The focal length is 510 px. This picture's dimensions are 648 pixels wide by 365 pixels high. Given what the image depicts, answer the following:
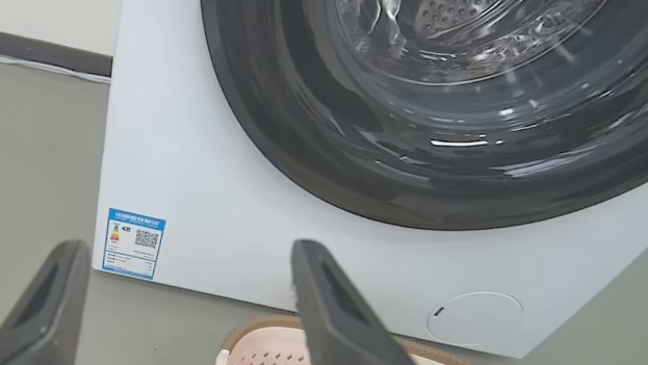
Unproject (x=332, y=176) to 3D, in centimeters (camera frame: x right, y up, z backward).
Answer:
(0.6, 0.6, -50.0)

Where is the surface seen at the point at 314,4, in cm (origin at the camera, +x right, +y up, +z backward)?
(-0.9, 14.2, -41.5)

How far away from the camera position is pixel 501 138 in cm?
51.8

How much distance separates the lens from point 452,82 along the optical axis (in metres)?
0.50

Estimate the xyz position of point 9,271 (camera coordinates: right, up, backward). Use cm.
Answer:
(-39.8, -11.7, -57.6)

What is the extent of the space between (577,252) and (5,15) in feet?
3.55

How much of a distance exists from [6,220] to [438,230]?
1.825 ft

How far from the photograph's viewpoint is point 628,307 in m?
0.98

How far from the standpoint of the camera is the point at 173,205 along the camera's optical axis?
535 millimetres

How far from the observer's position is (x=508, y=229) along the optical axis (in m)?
0.59

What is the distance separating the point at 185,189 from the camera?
0.52m

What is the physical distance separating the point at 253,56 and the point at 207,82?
5.5 centimetres

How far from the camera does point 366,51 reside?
0.46 m

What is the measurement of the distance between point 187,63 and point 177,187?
147 mm

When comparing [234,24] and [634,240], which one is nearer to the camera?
[234,24]

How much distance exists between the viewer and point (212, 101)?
455mm

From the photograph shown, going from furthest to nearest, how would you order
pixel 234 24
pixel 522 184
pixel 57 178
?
pixel 57 178 > pixel 522 184 > pixel 234 24

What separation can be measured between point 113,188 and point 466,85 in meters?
0.36

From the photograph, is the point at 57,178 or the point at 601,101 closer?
the point at 601,101

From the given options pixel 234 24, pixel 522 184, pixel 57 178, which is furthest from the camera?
pixel 57 178

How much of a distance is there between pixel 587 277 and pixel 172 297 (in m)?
0.49

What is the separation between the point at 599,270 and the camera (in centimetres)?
65.4
